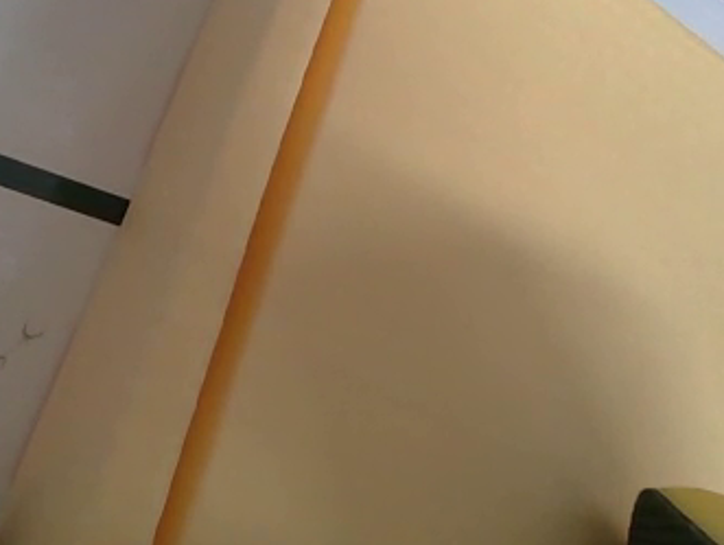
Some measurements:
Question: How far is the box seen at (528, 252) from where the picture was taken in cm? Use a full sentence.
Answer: From the lens, the box seen at (528, 252) is about 10.0 centimetres away.

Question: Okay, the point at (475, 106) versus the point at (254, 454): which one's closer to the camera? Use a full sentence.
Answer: Of the point at (475, 106) and the point at (254, 454), the lower depth value goes to the point at (254, 454).

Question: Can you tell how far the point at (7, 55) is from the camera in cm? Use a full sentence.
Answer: Along the camera's viewing axis, the point at (7, 55) is 10.8 centimetres out.

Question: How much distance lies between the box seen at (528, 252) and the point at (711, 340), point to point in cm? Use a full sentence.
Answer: The segment joining the box seen at (528, 252) and the point at (711, 340) has a length of 3.2 centimetres.

